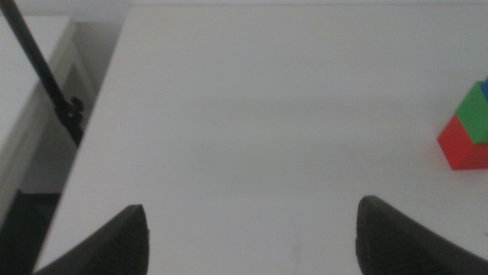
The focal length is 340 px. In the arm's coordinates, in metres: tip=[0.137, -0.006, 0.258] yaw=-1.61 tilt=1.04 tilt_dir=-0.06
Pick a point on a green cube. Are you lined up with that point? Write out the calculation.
Green cube: pixel (471, 111)
Spot straight below the gripper: below the image
Error right in the image ≈ 0.248 m
Error up in the image ≈ 0.202 m
Image right, in the arm's axes = (cos(yaw), sin(yaw)) = (cos(-1.61), sin(-1.61)) = (-0.039, -0.999)
Image up, in the arm's axes = (-sin(yaw), cos(yaw)) = (0.999, -0.039)
Move = error right × image right + error up × image up = 0.248 × (-0.039, -0.999) + 0.202 × (0.999, -0.039) = (0.192, -0.256) m
Target = tip + move = (0.137, -0.006) + (0.192, -0.256) = (0.329, -0.262) m
Length of the move = √(0.192² + (-0.256)²) = 0.320 m
Lined up (within 0.02 m)? 0.320 ≥ 0.02, so no
